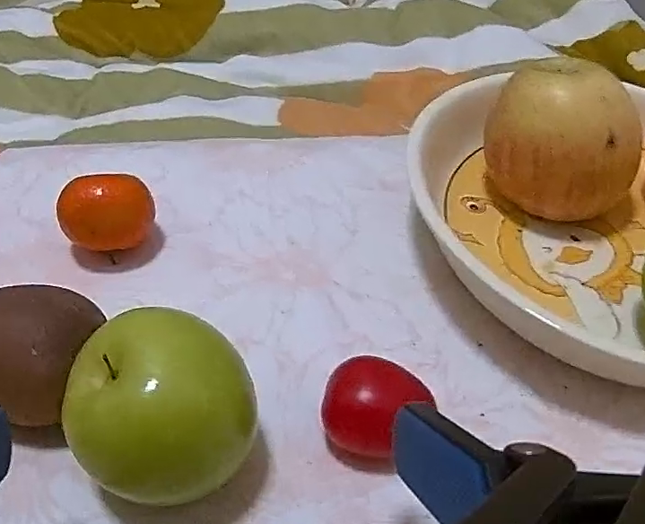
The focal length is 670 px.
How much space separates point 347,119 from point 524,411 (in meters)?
0.51

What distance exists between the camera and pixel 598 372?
0.21 metres

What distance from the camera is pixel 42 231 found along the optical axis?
27.5 centimetres

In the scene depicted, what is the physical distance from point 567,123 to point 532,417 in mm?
113

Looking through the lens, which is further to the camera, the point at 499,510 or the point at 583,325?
the point at 583,325

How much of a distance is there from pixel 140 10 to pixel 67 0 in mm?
190

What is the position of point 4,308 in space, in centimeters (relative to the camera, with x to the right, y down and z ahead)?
(-10.0, 1.5, 19.5)

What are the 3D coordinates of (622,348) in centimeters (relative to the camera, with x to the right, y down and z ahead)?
(9.3, 2.6, 19.1)

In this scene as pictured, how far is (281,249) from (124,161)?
102 mm

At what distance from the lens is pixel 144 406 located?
0.521ft

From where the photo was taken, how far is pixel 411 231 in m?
0.28

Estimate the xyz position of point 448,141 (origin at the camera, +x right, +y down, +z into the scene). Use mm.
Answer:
(59, -54, 298)

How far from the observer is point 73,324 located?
194mm

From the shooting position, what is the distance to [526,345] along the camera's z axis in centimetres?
23.7

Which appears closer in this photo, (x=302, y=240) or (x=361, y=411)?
(x=361, y=411)

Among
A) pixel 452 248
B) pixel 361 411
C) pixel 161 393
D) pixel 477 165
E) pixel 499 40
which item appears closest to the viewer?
pixel 161 393

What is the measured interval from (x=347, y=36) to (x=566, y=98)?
1.869 ft

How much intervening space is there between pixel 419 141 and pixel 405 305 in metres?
0.07

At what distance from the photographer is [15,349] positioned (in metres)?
0.18

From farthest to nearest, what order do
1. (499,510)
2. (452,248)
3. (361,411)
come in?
(452,248)
(361,411)
(499,510)

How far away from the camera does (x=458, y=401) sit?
0.22 metres

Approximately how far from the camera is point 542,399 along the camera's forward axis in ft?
0.72

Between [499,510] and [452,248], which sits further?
[452,248]
